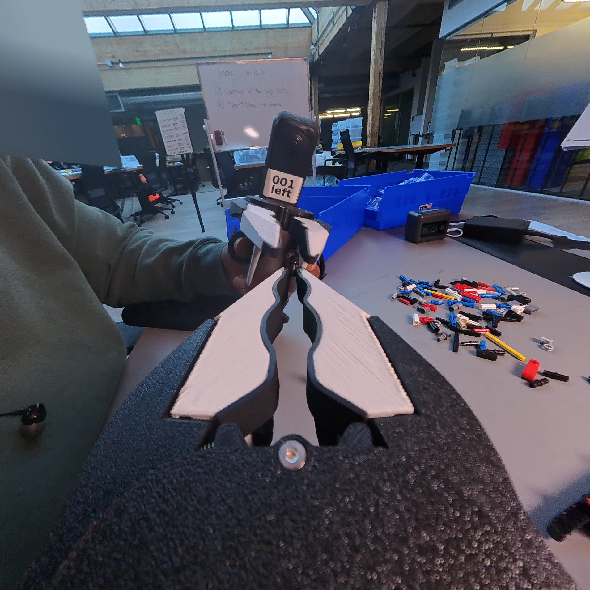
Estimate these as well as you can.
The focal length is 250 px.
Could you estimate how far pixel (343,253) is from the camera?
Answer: 0.51 m
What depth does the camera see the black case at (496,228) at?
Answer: 0.49 m
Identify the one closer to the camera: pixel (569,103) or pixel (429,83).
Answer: pixel (569,103)
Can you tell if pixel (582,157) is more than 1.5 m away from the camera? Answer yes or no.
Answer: yes
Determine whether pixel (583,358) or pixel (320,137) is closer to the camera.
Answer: pixel (583,358)
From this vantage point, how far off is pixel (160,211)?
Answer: 4.38 m
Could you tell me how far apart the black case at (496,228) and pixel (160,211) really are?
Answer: 4.94 m
